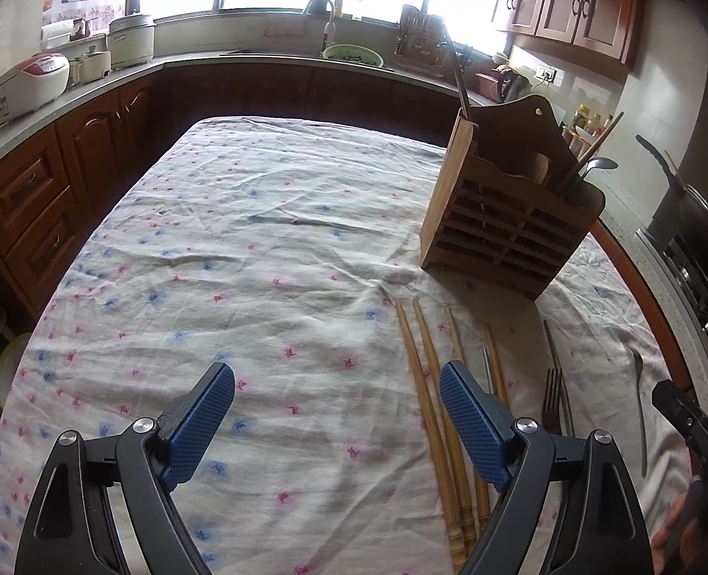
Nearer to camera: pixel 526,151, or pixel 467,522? pixel 467,522
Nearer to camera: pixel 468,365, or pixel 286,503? pixel 286,503
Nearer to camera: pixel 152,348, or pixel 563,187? pixel 152,348
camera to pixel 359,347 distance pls ~20.5 cm
